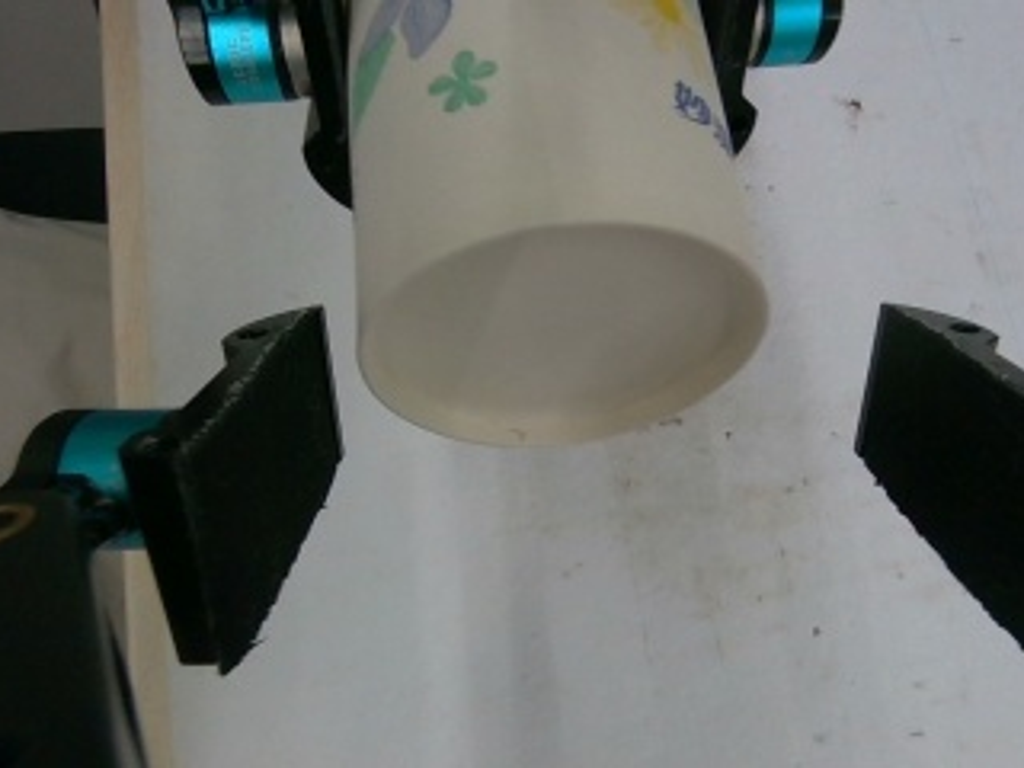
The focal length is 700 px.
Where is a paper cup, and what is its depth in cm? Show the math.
Pixel: (564, 296)
Edges: (356, 222), (747, 222)
Span in the image = 747 − 356 = 391 px
Real span ≈ 5.0 cm
Distance from the camera = focal length × real span ÷ span in the image = 700 × 5.0 ÷ 391 = 9.0 cm
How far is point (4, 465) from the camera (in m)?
0.320
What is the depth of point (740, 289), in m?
0.090
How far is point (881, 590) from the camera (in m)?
0.228
